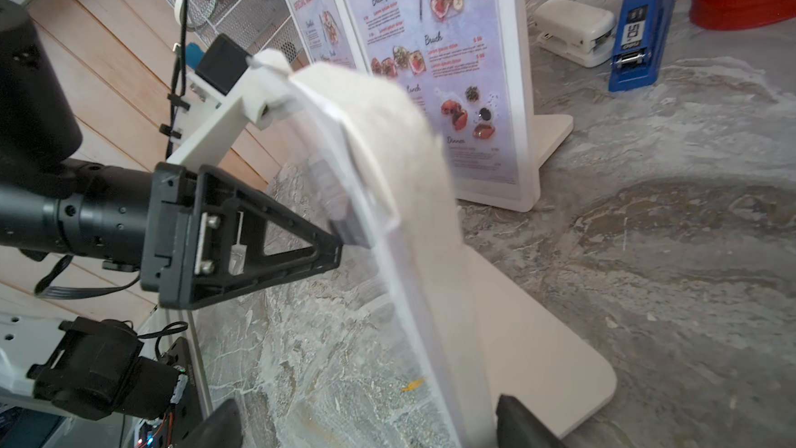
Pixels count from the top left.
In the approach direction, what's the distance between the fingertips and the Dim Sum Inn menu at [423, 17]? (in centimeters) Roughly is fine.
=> about 21 centimeters
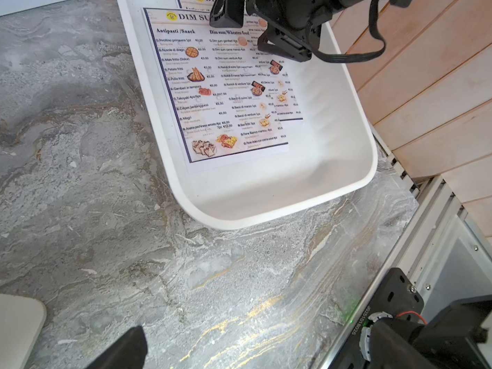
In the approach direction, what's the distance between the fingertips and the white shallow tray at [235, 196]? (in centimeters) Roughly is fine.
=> about 19 centimeters
